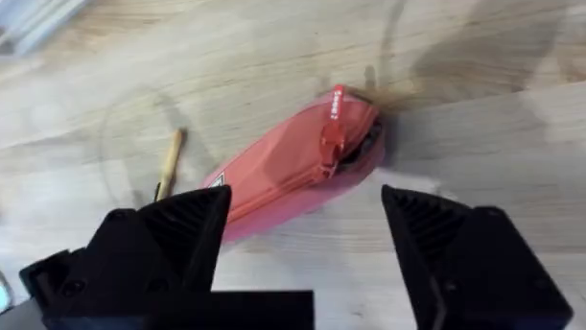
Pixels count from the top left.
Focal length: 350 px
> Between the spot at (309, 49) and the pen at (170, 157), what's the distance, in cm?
20.9 cm
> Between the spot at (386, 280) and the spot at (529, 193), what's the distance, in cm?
15.7 cm
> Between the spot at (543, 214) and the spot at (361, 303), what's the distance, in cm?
19.6 cm
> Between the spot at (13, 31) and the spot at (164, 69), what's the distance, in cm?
23.0 cm
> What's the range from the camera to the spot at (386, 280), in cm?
35.8 cm
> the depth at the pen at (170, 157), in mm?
414 mm
